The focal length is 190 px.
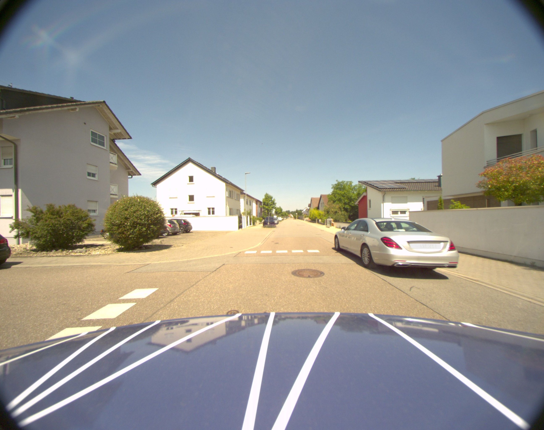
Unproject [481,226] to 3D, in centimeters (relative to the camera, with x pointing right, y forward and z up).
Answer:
(754, 690, -33)

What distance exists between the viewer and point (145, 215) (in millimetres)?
8374

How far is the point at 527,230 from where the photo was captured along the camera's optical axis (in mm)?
5612

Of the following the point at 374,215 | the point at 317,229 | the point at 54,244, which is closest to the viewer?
the point at 54,244

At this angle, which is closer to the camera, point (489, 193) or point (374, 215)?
point (489, 193)

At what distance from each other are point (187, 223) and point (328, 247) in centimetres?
1452

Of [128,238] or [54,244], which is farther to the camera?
[54,244]

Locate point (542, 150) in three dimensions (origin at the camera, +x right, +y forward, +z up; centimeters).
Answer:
(1300, 923, 320)

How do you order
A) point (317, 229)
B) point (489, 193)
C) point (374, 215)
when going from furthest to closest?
point (317, 229)
point (374, 215)
point (489, 193)

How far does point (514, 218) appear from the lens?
5.92 metres

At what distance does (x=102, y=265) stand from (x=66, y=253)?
156 inches

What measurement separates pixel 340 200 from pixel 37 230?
1776 inches

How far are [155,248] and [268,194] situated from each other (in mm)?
20423

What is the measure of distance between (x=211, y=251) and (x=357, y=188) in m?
42.1

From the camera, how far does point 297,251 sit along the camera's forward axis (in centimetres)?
948

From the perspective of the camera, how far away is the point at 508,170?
24.6ft

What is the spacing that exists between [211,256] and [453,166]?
16164 mm

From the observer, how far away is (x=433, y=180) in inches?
1003

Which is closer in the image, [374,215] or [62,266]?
[62,266]

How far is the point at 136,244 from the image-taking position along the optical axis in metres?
8.54

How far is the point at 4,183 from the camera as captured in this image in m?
11.1

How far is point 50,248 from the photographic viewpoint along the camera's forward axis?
29.4 ft

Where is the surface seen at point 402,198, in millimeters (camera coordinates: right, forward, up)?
(14454, 21397, 2093)
